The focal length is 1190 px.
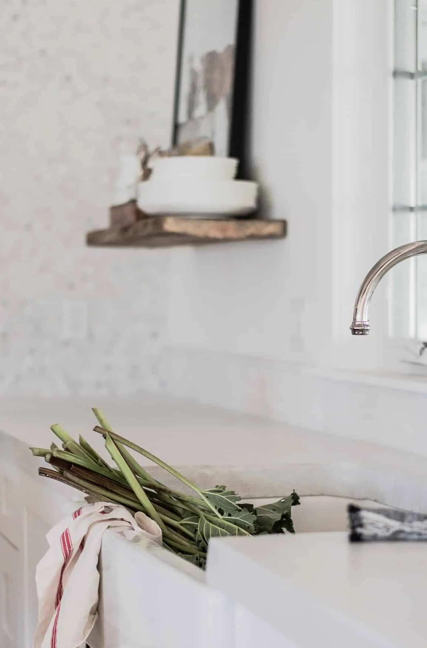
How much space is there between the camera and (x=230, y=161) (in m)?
3.02

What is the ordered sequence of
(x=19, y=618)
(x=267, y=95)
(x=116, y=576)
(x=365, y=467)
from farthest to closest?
(x=267, y=95), (x=19, y=618), (x=365, y=467), (x=116, y=576)

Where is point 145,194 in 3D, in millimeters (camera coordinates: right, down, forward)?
(-172, -327, 3049)

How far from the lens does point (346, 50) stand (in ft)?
8.71

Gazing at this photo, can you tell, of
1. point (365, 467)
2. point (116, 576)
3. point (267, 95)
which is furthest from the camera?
point (267, 95)

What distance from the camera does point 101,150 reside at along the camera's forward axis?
3.79 m

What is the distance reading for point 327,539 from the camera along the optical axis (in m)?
1.35

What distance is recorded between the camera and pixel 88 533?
5.63 feet

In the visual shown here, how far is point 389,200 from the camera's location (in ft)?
8.48

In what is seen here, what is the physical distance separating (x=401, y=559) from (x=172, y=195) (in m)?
1.82

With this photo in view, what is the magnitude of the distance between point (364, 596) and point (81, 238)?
2815 millimetres

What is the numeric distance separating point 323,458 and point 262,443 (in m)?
0.29

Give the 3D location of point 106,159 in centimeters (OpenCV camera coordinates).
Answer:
(-33, -51, 379)

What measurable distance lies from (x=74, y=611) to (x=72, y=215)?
2.20 meters

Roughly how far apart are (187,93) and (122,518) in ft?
6.57

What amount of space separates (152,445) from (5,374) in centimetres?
142

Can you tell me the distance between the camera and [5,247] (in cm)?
371

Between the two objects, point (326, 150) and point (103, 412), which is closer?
point (326, 150)

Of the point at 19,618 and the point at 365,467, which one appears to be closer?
the point at 365,467

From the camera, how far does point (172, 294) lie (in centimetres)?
386

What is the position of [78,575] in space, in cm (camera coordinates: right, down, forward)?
(-19, 36, 170)

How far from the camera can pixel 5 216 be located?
3.71 m
